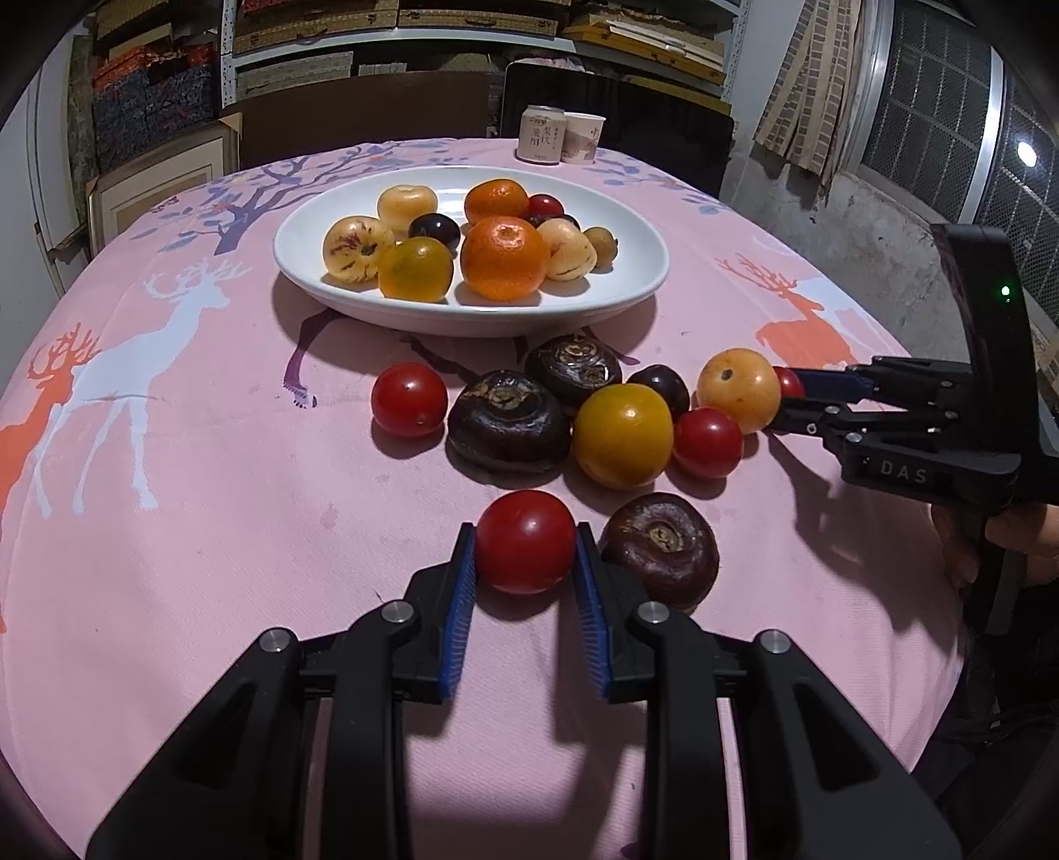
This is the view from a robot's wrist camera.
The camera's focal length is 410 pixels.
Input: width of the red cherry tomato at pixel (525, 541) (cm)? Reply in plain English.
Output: It's about 2.7 cm across.
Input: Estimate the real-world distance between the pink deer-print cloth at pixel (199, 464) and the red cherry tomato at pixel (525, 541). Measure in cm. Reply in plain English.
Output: They're about 13.8 cm apart.
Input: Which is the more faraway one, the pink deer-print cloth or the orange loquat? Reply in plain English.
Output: The orange loquat lies farther out.
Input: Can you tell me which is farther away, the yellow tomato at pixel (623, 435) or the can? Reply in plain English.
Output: The can sits farther back.
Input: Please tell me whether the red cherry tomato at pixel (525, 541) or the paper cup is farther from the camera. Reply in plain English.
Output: The paper cup is further.
